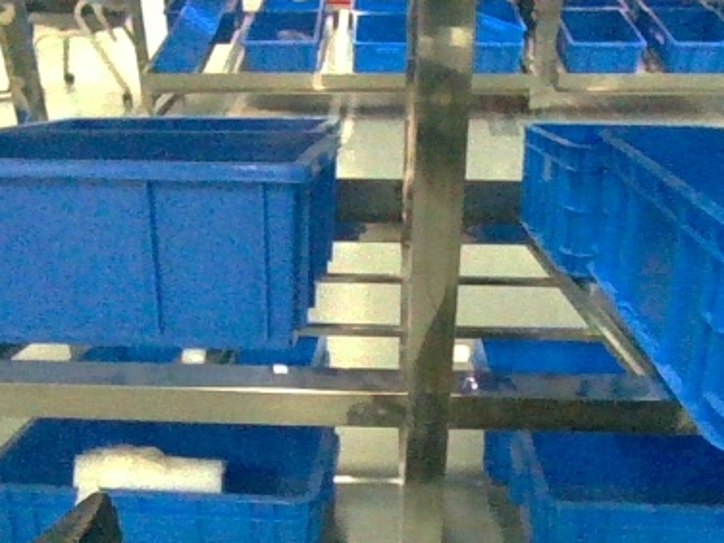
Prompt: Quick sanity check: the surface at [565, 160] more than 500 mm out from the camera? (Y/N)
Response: Y.

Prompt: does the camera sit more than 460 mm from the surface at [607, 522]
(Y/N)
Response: Y.

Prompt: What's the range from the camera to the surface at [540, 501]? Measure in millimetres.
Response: Approximately 924 mm.

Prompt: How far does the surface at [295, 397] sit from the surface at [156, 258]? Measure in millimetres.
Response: Approximately 174 mm.

